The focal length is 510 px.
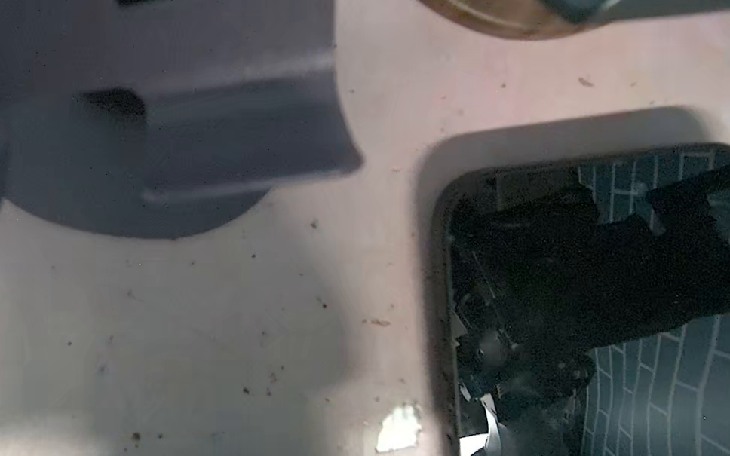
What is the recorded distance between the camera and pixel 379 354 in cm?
12.6

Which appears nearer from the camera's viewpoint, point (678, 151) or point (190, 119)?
point (190, 119)

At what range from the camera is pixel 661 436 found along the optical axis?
0.145m

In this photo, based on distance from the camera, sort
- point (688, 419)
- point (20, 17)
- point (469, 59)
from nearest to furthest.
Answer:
point (20, 17) → point (469, 59) → point (688, 419)

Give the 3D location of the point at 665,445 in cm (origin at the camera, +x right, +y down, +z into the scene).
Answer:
(6.9, 4.8, 14.5)

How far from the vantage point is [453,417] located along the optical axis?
0.425 feet

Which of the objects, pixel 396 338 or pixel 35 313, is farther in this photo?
pixel 396 338

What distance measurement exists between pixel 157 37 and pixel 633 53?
0.392 ft

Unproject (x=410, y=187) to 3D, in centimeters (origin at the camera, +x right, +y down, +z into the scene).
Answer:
(0.9, -0.9, 12.3)

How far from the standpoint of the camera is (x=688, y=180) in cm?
13.6

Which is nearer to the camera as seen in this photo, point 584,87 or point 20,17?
point 20,17

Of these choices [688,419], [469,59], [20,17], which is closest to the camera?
[20,17]

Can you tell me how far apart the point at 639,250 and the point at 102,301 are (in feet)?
0.407

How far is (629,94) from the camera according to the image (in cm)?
13.5

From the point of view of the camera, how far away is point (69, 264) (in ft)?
0.338

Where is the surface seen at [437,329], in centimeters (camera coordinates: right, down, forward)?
(1.5, 2.3, 13.0)

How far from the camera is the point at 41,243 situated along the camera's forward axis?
0.101 meters

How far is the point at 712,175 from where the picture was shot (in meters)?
0.136

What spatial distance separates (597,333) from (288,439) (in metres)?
0.075

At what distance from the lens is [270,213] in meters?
0.114

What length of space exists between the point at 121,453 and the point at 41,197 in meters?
0.059

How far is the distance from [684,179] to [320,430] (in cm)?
9.9
